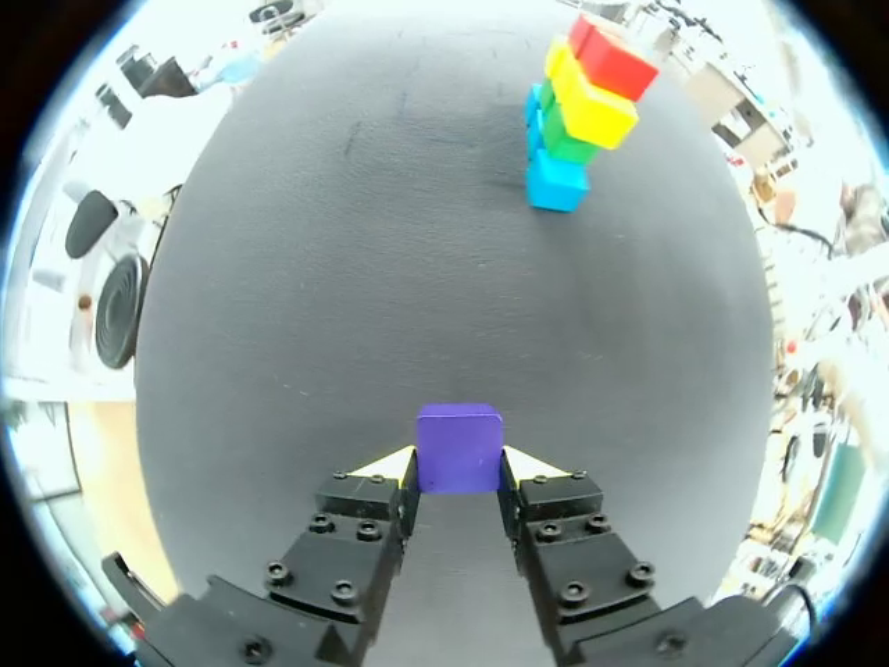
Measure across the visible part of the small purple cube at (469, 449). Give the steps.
True size ≈ 3.1 cm
Edges: (417, 449), (502, 449)
Apparent size = 502 − 417 = 85 px
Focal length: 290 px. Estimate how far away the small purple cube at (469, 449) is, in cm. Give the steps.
Depth = focal length × true size / apparent size = 290 × 3.1 / 85 = 10.6 cm
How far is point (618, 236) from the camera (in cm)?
18.8
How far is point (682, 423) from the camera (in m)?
0.18
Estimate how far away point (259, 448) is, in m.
0.15
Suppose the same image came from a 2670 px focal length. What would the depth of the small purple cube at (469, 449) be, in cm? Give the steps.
Depth = focal length × true size / apparent size = 2670 × 3.1 / 85 = 97.4 cm
